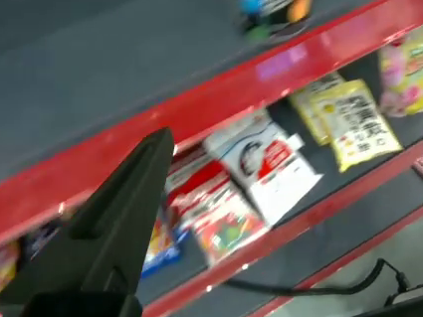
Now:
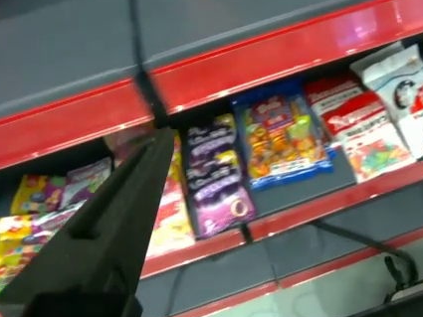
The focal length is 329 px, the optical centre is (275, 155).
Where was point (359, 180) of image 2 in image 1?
[211, 262]
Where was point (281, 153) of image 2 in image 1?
hidden
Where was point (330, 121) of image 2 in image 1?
[175, 202]
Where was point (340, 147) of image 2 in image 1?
[190, 228]
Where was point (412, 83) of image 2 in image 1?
[258, 145]
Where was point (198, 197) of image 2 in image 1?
hidden
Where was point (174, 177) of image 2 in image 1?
hidden
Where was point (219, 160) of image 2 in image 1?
hidden
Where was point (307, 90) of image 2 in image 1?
hidden
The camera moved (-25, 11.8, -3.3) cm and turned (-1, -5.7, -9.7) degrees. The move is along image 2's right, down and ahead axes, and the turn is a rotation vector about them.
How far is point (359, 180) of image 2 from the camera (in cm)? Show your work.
Same point in image 1: (211, 262)
Lens distortion: small
Corrected for the turn = (211, 262) rotated by (1, 5.7, 9.7) degrees = (228, 245)
Disparity in x = 228 - 359 = -131 px
Pixels from centre = 228 - 275 = -47 px
Depth = (focal length * move right - pixels from centre * move ahead) / disparity = (329 * (-25) - (-47) * (-3.3)) / (-131) = (-8225 - 155.1) / (-131) = -8380.1 / (-131) = 64.0 cm
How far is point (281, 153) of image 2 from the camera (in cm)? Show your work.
Same point in image 1: hidden, so can't triangulate
Estimated depth ~ 65.5 cm
